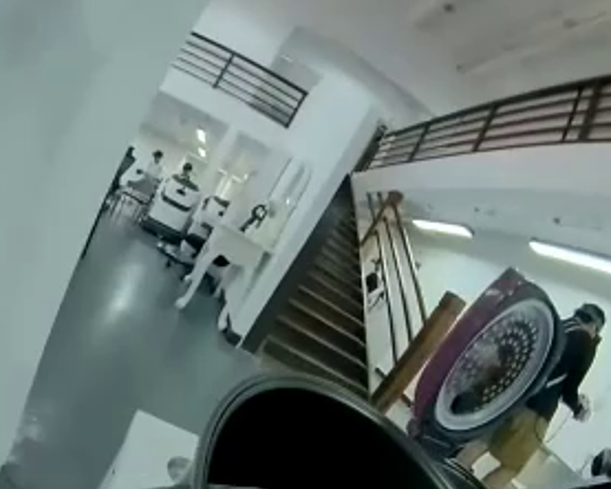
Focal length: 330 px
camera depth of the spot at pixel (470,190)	370.5 cm
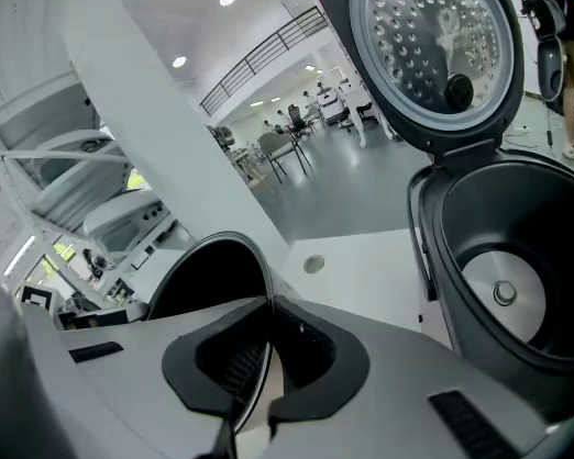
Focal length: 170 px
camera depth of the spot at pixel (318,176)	221.4 cm
